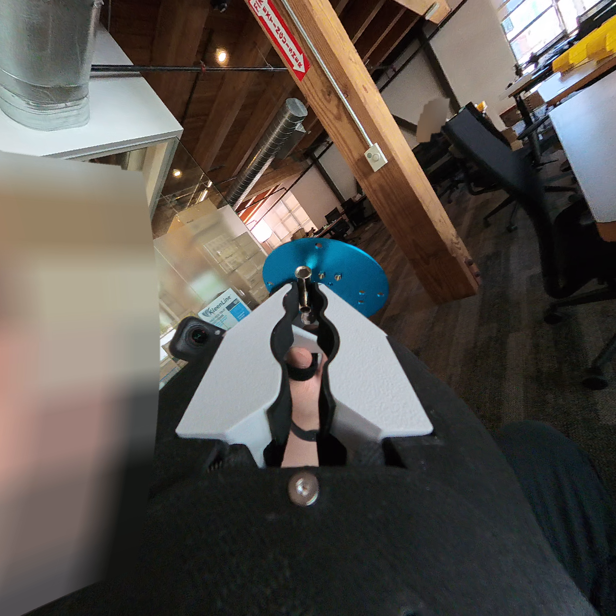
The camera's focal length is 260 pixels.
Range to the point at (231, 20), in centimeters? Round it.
302
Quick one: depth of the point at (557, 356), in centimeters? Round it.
104
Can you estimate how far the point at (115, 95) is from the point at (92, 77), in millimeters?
164
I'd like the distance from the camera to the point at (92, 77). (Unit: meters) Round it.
2.01
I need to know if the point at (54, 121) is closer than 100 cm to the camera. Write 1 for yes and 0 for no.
0
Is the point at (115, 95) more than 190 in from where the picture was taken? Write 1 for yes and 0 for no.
0
